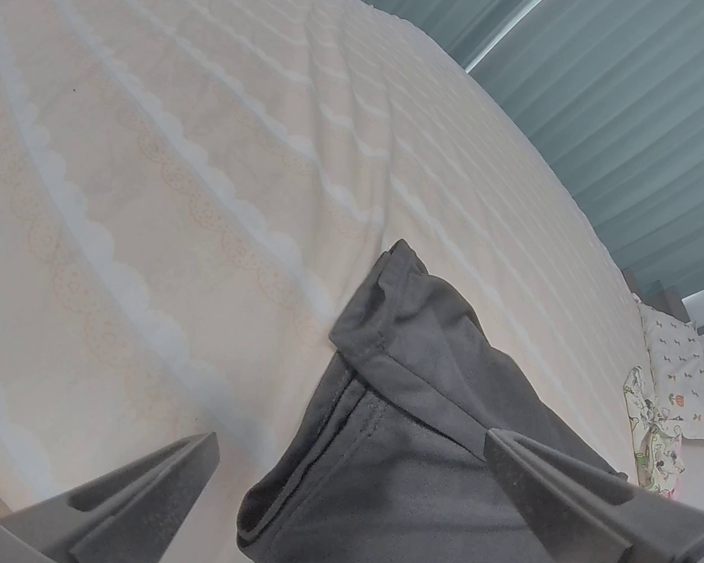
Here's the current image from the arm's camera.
Input: Find the distance between the surface at (593, 396) and the camera.
[1] 13 inches
[2] 23 inches
Output: 1
Input: Could you estimate how far the surface at (358, 228) is from the camera?
[1] 8 inches
[2] 18 inches
Output: 1
Input: camera-to-surface at (486, 278) minus camera-to-surface at (274, 272) in inches? No need to be exact.
Output: 5 inches
Input: Checking: how far is the surface at (292, 255) from my camera right now?
[1] 7 inches
[2] 2 inches
[3] 12 inches
[4] 4 inches
Output: 1
Input: Please determine how far apart the surface at (358, 228) and the surface at (593, 396) are.
[1] 36 inches
[2] 156 inches
[3] 17 inches
[4] 74 inches
Output: 3
Input: From this vantage point, how far off is the surface at (472, 314)?
[1] 17 inches
[2] 8 inches
Output: 2
